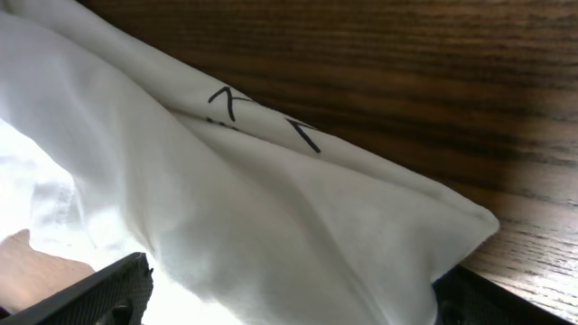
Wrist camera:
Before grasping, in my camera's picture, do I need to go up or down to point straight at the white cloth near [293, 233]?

Up.

